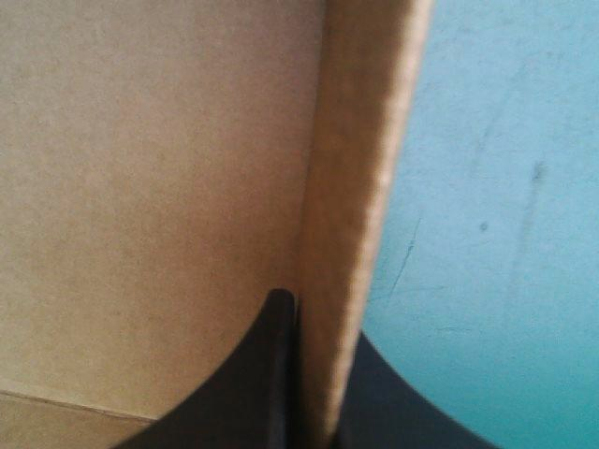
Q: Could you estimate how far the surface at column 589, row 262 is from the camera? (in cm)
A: 23.7 cm
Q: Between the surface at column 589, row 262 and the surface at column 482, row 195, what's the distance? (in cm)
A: 6.4 cm
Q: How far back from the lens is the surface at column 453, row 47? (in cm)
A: 23.4 cm
